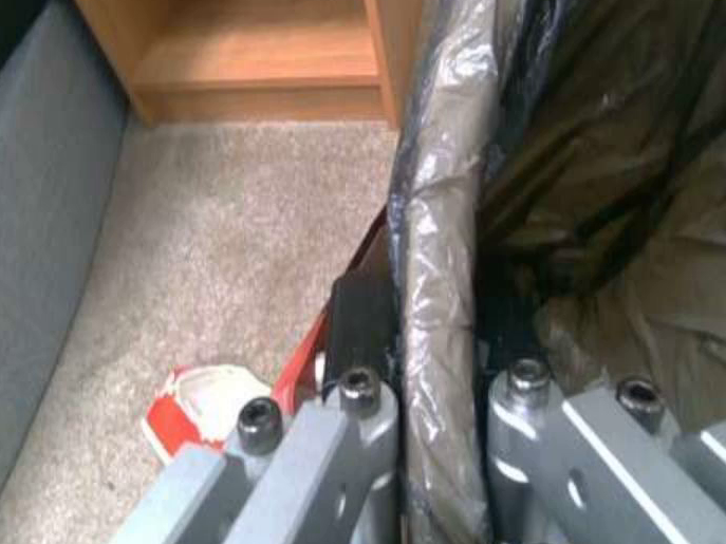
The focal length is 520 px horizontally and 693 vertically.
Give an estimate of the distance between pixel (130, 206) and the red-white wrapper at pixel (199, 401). About 31.5 centimeters.
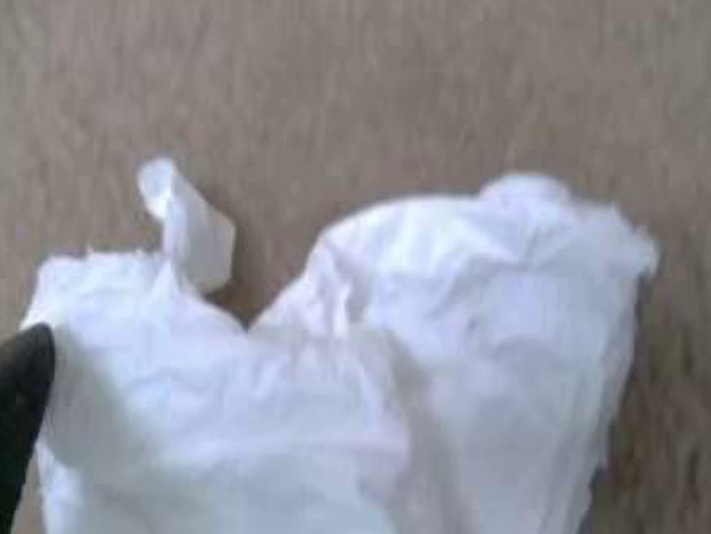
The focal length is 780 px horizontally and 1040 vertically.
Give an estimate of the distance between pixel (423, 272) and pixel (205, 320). About 3.5 centimeters.
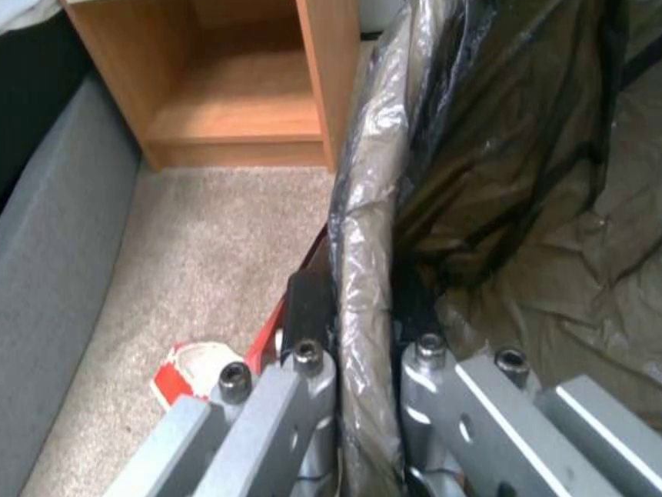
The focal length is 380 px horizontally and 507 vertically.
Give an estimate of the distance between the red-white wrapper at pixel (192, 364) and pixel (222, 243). About 20.3 centimeters.
